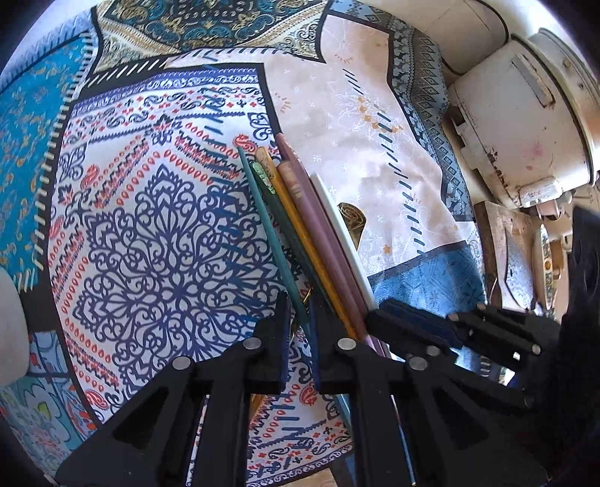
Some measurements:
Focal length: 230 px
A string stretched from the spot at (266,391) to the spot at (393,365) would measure 2 in.
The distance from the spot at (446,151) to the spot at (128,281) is 13 in.
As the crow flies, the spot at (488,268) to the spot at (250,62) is 13 in.
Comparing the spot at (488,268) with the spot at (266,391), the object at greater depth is the spot at (488,268).
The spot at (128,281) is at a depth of 4 in.
